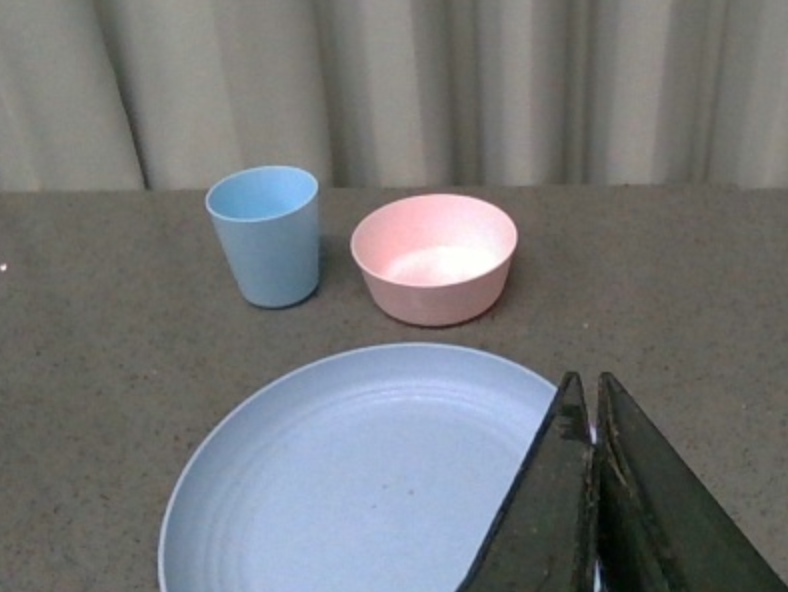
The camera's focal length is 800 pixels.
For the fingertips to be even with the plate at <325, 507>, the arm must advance 0.206 meters.
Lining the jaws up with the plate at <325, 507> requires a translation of 0.101 meters to the left and 0.270 meters down.
